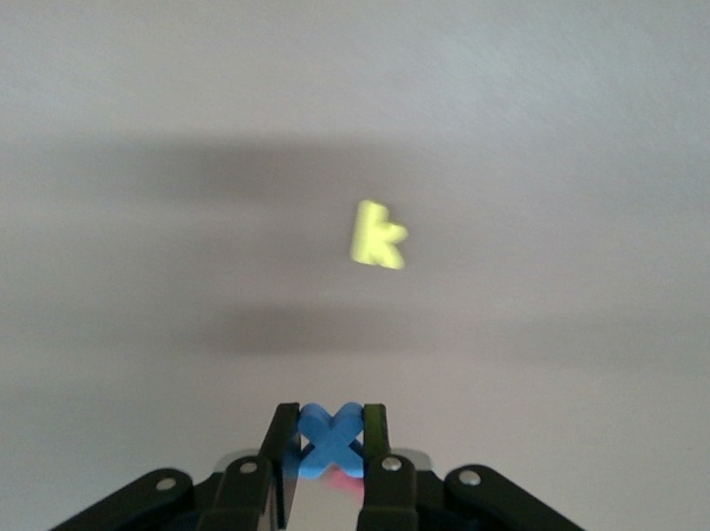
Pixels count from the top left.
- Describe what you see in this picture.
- A black two-fingered gripper reaches in from the bottom of the view with a blue X-shaped piece between its fingertips, and something pinkish shows just below it. Beyond the gripper, a yellow letter K lies on a plain, pale grey surface. Soft, dark bands of shadow or reflection cross the surface.
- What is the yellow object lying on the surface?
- A letter K
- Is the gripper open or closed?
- It is partly closed, with its fingers on either side of a blue piece.
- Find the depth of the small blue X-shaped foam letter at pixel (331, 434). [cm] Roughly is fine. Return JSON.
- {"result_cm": 15}
